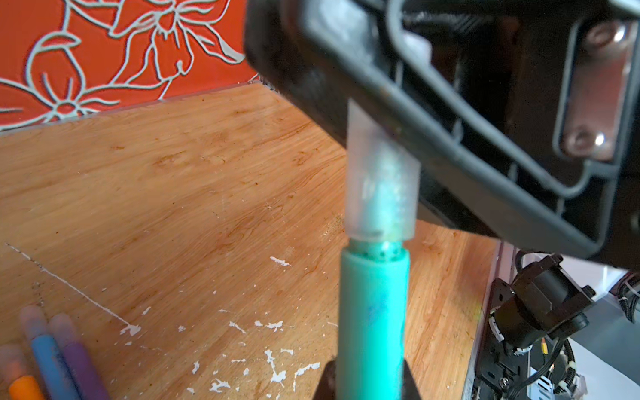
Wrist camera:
> Which is more close to camera, the point at [207, 369] or the point at [175, 70]?
[A] the point at [175, 70]
[B] the point at [207, 369]
B
> How far does the point at [620, 337] lie from the point of view of this shot?
[A] 18 in
[B] 12 in
A
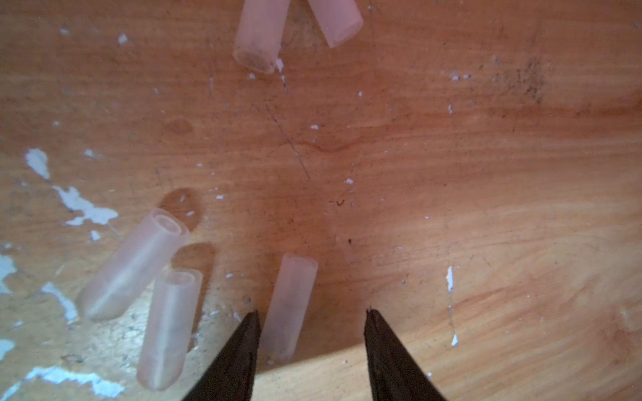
> Which is more close to camera, the point at [151, 266] or the point at [355, 58]?
[A] the point at [355, 58]
[B] the point at [151, 266]
B
> How far does the point at [96, 143] lie from the point of view of this shot? In inches, please. No need to be exact.
3 in
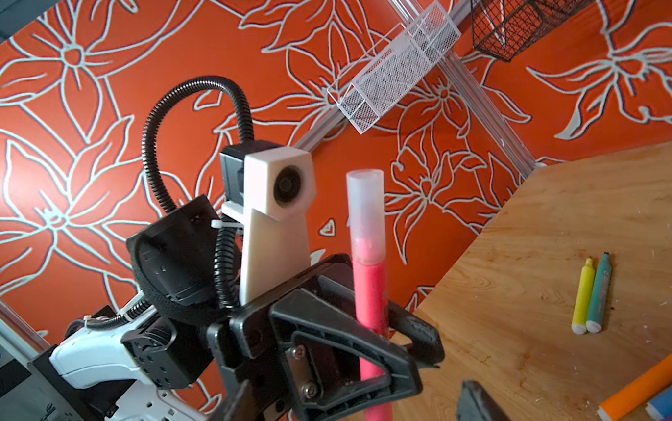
> Which is more close to camera, the point at [107, 53] or the point at [612, 326]?
[A] the point at [612, 326]
[B] the point at [107, 53]
A
> How far does the point at [258, 21] lie from the point of view of this shot?
[A] 29 in
[B] 55 in
A
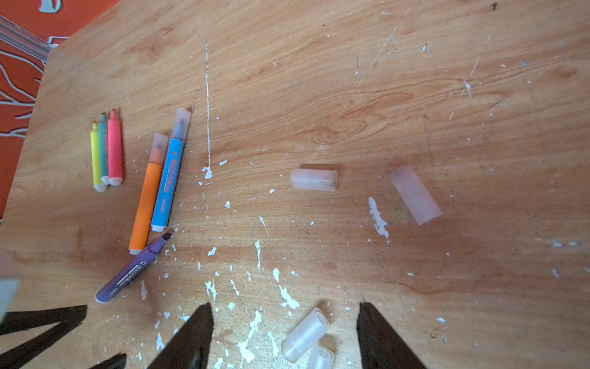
> Which is more close to camera, the point at [276, 160] or the point at [199, 331]?
[A] the point at [199, 331]
[B] the point at [276, 160]
A
> How far does the point at [535, 56] lie from the point of view of this shot?
[A] 6 in
[B] 3 in
A
